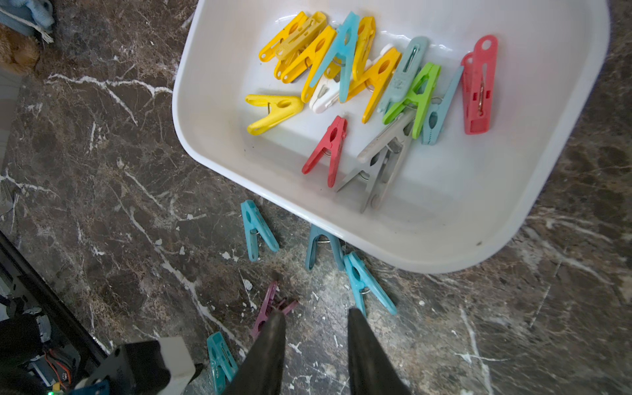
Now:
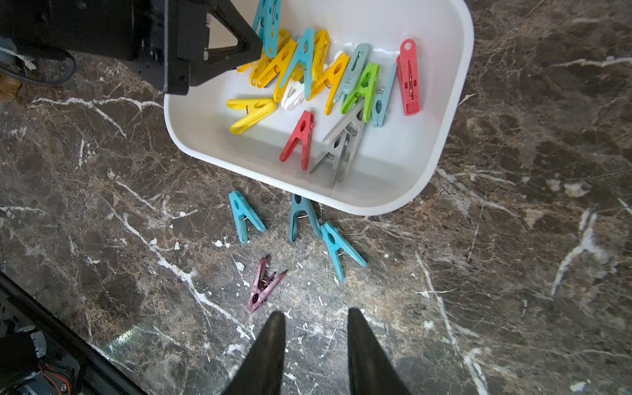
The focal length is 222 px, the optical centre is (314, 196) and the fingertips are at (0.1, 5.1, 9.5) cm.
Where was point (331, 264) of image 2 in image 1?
[352, 301]
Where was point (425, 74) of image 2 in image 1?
[501, 84]
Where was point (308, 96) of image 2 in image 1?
[344, 98]
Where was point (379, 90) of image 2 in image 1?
[435, 98]
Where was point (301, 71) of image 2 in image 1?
[337, 67]
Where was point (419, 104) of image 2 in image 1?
[488, 122]
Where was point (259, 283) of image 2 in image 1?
[267, 308]
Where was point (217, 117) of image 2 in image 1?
[233, 113]
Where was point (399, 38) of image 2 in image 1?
[473, 33]
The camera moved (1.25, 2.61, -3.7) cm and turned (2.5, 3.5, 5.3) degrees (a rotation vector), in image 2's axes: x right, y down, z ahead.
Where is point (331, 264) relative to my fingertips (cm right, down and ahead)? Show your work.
In image 1: (352, 301)
Lens distortion: small
With the camera's turn undone = (352, 301) rotated by (-2.5, -3.5, -5.3) degrees = (349, 309)
Disparity in y = 309 - 264 = 45 px
Pixels from centre = 309 - 196 = 113 px
Depth = (focal length * move down - pixels from centre * move ahead) / disparity = (222 * 2.61 - 113 * (-3.7)) / 45 = (579.42 - (-418.1)) / 45 = 997.52 / 45 = 22.2 cm
Right of the camera: about 1.7 cm
Down from the camera: about 6.4 cm
From the fingertips = (right, down, depth) - fingertips = (1.7, 6.4, 22.2) - (0.1, 5.1, 9.5) = (1.6, 1.3, 12.7) cm
Would the fingertips close on that exact spot? no
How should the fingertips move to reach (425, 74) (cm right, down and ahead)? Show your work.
In image 1: (501, 84)
Lens distortion: small
With the camera's turn undone = (501, 84) rotated by (-2.5, -3.5, -5.3) degrees = (466, 86)
Disparity in x = 466 - 425 = 41 px
Pixels from centre = 466 - 314 = 152 px
Depth = (focal length * move right - pixels from centre * move ahead) / disparity = (222 * 1.25 - 152 * (-3.7)) / 41 = (277.5 - (-562.4)) / 41 = 839.9 / 41 = 20.5 cm
Right of the camera: about 10.3 cm
Down from the camera: about -10.5 cm
From the fingertips = (right, down, depth) - fingertips = (10.3, -10.5, 20.5) - (0.1, 5.1, 9.5) = (10.2, -15.6, 11.0) cm
Would the fingertips close on that exact spot? no
